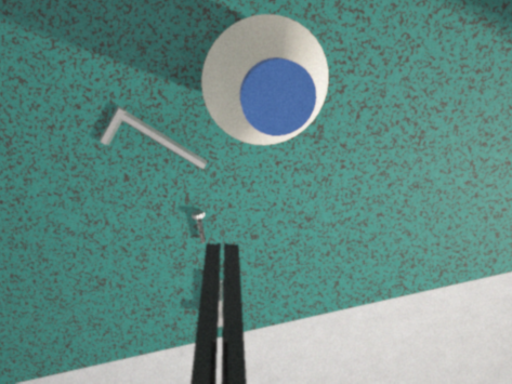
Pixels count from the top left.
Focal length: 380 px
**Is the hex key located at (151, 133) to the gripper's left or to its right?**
Left

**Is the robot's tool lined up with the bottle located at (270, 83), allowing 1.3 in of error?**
No

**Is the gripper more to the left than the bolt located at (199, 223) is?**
No

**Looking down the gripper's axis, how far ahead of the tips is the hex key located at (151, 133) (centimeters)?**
Roughly 22.4 cm

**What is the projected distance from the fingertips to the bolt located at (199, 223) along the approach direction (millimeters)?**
Roughly 228 mm

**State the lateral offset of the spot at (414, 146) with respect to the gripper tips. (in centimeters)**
Right by 16.8 cm

